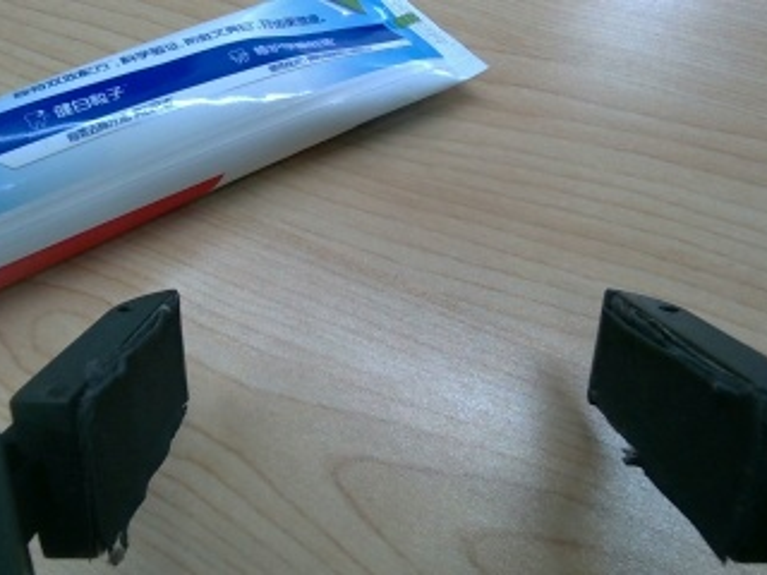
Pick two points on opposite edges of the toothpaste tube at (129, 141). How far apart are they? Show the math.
Physical size ≈ 3.9 cm
Endpoints: (94, 61), (161, 214)
Size in the image = √((161 − 94)² + (214 − 61)²) = 167 px
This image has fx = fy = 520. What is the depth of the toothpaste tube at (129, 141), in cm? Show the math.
Distance = focal length × physical size / size in the image = 520 × 3.9 / 167 = 12.1 cm
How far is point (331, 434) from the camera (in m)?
0.109
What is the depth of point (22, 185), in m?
0.109
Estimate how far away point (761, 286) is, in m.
0.119
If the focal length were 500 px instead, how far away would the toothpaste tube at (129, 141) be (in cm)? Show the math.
Distance = focal length × physical size / size in the image = 500 × 3.9 / 167 = 11.7 cm
